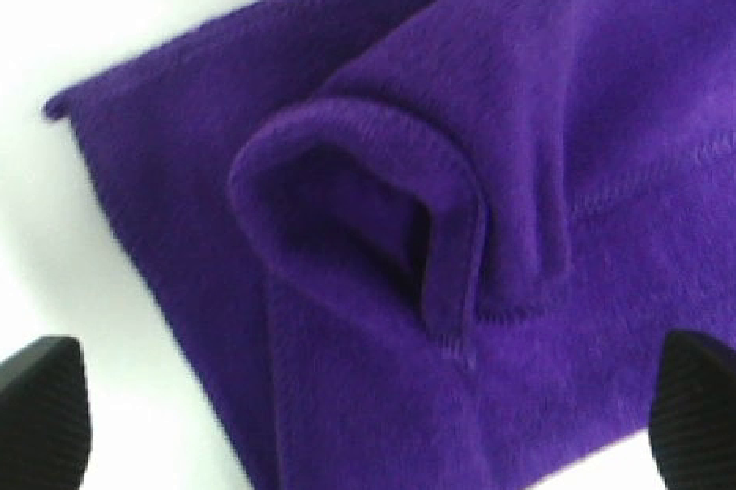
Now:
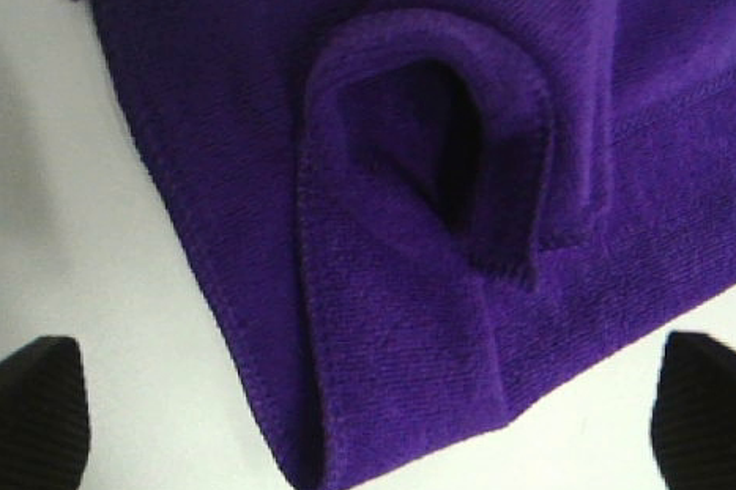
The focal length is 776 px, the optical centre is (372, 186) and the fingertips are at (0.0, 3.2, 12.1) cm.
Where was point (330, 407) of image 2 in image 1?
[288, 476]
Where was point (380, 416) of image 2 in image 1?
[340, 487]
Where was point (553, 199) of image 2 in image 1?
[501, 270]
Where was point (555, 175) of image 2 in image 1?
[493, 247]
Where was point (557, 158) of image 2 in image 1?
[491, 229]
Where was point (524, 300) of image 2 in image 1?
[525, 374]
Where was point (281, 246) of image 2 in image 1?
[255, 323]
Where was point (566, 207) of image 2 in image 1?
[518, 277]
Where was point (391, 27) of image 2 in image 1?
[292, 118]
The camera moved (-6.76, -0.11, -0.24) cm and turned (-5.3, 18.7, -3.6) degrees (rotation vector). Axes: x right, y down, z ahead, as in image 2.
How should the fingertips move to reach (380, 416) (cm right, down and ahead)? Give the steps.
Same point in image 1: (340, 487)
Lens distortion: small
Corrected for the turn = (340, 487) rotated by (5.3, -18.7, 3.6) degrees = (61, 414)
Shift in x = 61 − 380 = -319 px
Pixels from centre = 61 − 372 = -311 px
Depth = (focal length × move right − pixels from centre × move ahead) / shift = (776 × (-6.76) − (-311) × (-0.24)) / (-319) = (-5245.76 − 74.64) / (-319) = -5320.4 / (-319) = 16.7 cm
Right of the camera = (x − centre x) × depth / focal length = (380 − 372) × 16.7 / 776 = 0.2 cm
Down from the camera = (y − centre y) × depth / focal length = (416 − 186) × 16.7 / 776 = 4.9 cm
From the fingertips = (right, down, depth) − fingertips = (0.2, 4.9, 16.7) − (0.0, 3.2, 12.1) = (0.2, 1.7, 4.6) cm
Between the fingers? no
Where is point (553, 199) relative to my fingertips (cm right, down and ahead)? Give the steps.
Same point in image 1: (501, 270)
Lens distortion: small
Corrected for the turn = (501, 270) rotated by (5.3, -18.7, 3.6) degrees = (242, 197)
Shift in x = 242 − 553 = -311 px
Pixels from centre = 242 − 372 = -130 px
Depth = (focal length × move right − pixels from centre × move ahead) / shift = (776 × (-6.76) − (-130) × (-0.24)) / (-311) = (-5245.76 − 31.2) / (-311) = -5276.96 / (-311) = 17.0 cm
Right of the camera = (x − centre x) × depth / focal length = (553 − 372) × 17.0 / 776 = 4.0 cm
Down from the camera = (y − centre y) × depth / focal length = (199 − 186) × 17.0 / 776 = 0.3 cm
From the fingertips = (right, down, depth) − fingertips = (4.0, 0.3, 17.0) − (0.0, 3.2, 12.1) = (4.0, -2.9, 4.9) cm
Between the fingers? no
